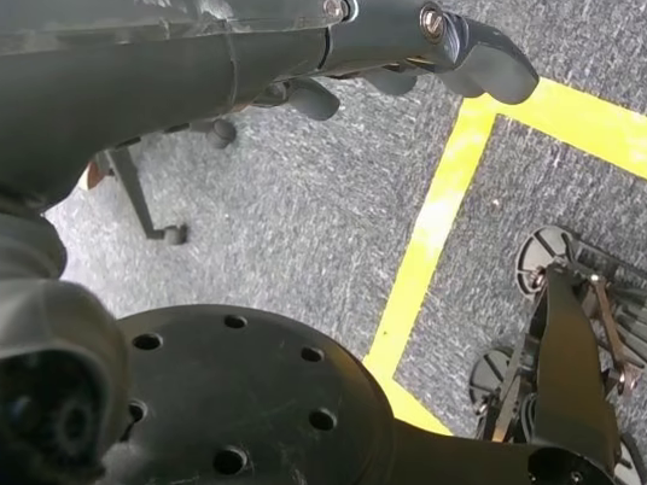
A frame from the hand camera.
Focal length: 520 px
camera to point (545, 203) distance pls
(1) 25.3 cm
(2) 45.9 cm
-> (2) 45.9 cm
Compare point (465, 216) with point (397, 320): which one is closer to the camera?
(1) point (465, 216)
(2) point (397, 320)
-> (1) point (465, 216)
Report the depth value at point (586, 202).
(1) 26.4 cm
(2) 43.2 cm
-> (2) 43.2 cm
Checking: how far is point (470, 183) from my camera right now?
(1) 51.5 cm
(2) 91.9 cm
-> (1) 51.5 cm
